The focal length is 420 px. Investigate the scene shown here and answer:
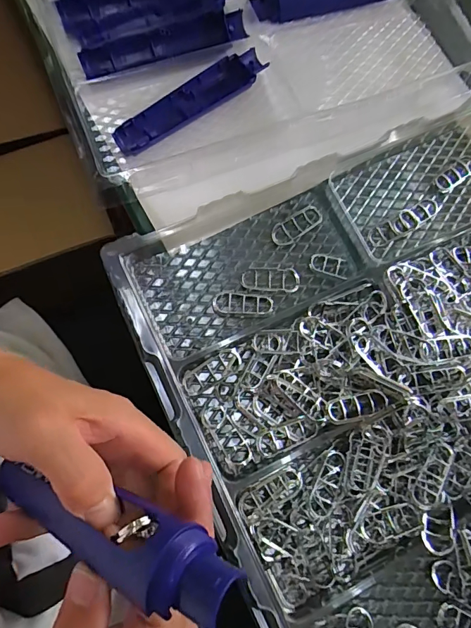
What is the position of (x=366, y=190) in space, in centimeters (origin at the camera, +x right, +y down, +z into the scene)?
(13.1, -12.4, 41.6)

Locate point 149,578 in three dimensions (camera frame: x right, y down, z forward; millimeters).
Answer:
(-35, 107, 174)

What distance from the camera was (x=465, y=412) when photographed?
34.5 centimetres

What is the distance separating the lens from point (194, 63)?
1.404ft

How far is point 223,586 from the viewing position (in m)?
0.17

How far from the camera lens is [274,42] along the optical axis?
1.438 ft

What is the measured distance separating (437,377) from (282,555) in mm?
188

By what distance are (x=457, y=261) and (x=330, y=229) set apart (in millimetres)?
124

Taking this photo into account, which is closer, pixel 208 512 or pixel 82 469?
pixel 82 469

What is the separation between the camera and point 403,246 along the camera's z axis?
15.87 inches

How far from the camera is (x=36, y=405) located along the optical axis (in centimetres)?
21.4

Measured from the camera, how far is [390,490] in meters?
0.35

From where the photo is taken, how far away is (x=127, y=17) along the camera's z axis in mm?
427

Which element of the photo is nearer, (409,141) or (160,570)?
(160,570)

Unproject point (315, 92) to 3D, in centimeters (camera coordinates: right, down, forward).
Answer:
(8.2, -22.7, 42.5)

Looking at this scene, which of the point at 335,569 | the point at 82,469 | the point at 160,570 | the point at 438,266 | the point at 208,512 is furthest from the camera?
the point at 438,266

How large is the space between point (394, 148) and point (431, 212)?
77 millimetres

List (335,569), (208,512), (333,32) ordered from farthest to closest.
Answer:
(333,32), (335,569), (208,512)

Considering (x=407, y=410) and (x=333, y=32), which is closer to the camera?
(x=407, y=410)

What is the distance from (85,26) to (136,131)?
13.1 centimetres

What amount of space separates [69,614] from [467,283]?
395mm

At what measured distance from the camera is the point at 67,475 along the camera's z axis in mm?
201

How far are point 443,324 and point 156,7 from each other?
0.42 metres
